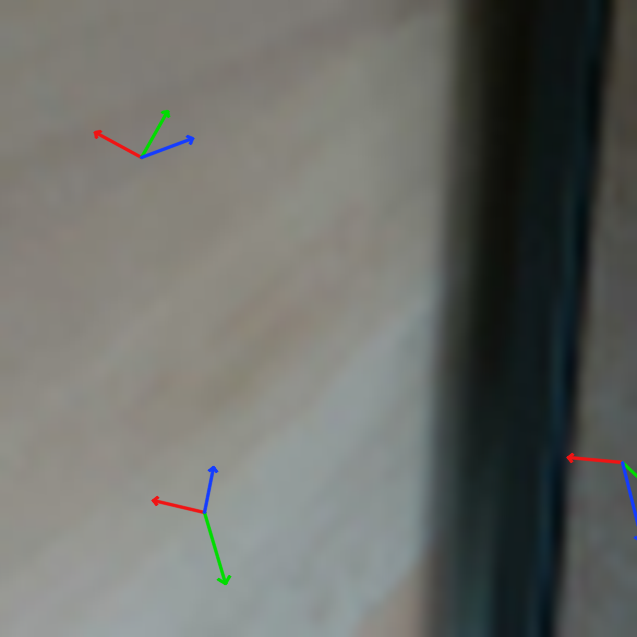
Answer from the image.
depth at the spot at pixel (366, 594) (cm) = 32.8
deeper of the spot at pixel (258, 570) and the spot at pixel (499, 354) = spot at pixel (499, 354)
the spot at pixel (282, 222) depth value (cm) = 27.1
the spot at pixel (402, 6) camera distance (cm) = 29.6
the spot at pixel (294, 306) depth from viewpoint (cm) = 27.9
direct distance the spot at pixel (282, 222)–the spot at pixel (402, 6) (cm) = 4.8
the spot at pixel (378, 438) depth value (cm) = 31.9
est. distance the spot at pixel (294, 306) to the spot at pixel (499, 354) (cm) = 10.4
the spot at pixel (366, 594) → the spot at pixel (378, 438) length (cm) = 2.8
